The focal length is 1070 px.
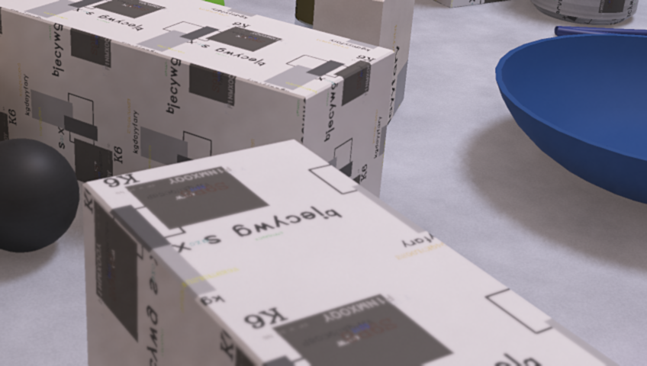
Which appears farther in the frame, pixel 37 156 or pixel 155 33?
pixel 155 33

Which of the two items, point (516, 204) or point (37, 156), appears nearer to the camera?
point (37, 156)

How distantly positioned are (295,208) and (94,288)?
0.056m

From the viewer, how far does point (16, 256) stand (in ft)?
1.325

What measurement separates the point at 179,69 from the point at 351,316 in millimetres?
215

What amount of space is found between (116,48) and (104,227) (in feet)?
0.604

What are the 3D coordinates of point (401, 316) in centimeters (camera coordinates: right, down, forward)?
(1.6, 2.7, 21.7)

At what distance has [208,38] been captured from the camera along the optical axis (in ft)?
1.422

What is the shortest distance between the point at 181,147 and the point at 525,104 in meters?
0.188

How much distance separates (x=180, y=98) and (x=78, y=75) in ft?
0.174

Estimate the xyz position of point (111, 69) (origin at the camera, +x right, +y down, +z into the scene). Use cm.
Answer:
(-8.5, -4.6, 42.9)

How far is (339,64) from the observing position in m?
0.417

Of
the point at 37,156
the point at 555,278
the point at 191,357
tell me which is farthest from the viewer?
the point at 555,278

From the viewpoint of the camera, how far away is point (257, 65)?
16.10 inches

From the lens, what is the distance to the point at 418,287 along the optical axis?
0.227 metres

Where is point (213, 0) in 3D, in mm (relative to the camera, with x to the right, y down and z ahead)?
(-60, -100, 584)

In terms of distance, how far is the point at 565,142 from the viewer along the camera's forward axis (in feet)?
1.475

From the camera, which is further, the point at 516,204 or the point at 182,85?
the point at 516,204

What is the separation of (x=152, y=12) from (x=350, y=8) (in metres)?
0.087

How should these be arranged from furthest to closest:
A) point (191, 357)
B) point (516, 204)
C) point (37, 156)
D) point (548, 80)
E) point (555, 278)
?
point (548, 80) > point (516, 204) > point (555, 278) > point (37, 156) > point (191, 357)

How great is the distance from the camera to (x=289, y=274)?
22.8 centimetres

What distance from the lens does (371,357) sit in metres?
0.203

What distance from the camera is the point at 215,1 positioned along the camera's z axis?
0.586 m
